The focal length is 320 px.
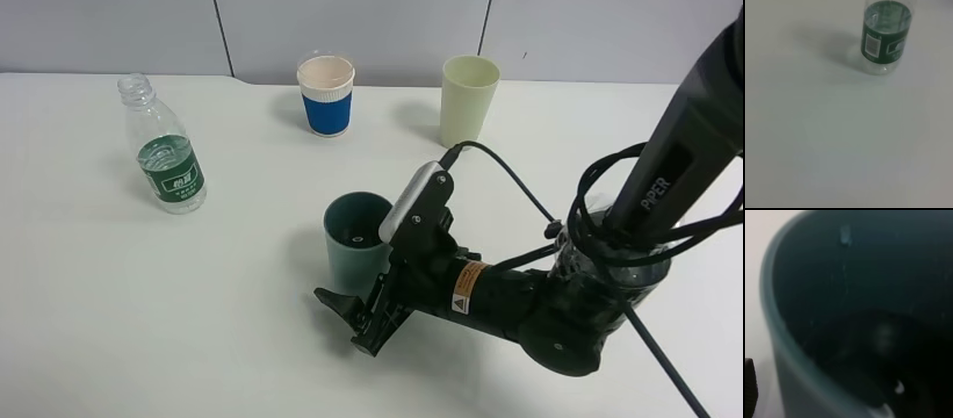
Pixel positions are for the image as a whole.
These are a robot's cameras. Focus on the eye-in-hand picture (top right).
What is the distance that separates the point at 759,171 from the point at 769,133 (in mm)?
50

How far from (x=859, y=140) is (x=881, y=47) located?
11.9 cm

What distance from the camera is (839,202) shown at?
0.33m

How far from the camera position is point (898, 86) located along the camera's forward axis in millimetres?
434

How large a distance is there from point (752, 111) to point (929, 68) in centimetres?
24.4

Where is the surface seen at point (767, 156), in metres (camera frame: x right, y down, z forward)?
(-0.091, 0.059, 0.357)

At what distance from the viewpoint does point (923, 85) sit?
43.7 centimetres

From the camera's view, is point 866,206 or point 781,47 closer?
point 866,206

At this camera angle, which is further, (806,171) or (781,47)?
(781,47)

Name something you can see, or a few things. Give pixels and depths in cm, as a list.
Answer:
- uncapped bottle (886,38): 39.2 cm

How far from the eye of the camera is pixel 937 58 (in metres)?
0.47

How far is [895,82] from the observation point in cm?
43.8

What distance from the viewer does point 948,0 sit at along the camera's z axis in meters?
0.56

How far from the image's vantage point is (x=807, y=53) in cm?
46.2

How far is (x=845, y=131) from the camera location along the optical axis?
386mm

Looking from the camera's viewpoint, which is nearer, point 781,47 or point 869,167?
point 869,167

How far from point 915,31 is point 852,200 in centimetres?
28.6

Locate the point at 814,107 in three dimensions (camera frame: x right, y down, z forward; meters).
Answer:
(-0.044, 0.005, 0.404)
